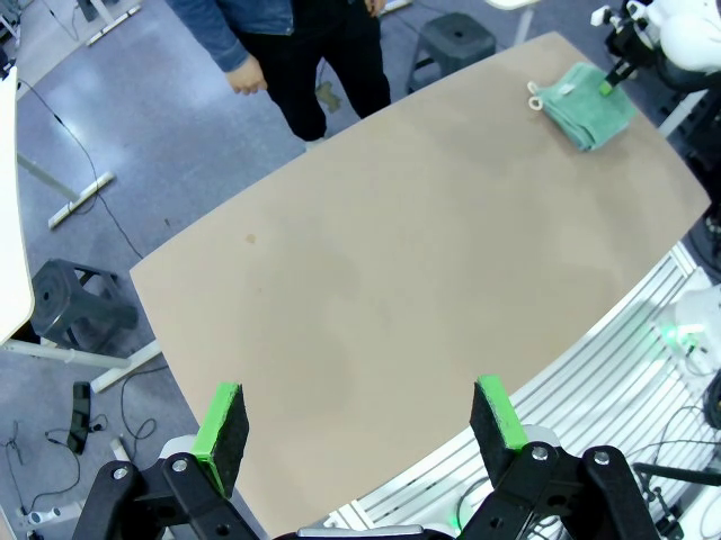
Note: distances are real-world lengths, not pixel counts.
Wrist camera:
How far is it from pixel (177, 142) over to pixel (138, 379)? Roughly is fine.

1.2 m

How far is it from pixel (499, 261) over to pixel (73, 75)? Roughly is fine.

3.0 m

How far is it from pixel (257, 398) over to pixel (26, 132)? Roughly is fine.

2.8 m

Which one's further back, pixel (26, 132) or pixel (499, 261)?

Pixel (26, 132)

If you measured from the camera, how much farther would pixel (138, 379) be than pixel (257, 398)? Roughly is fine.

0.9 m

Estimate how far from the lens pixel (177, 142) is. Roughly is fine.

1.9 m

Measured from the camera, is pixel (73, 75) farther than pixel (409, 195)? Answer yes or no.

Yes

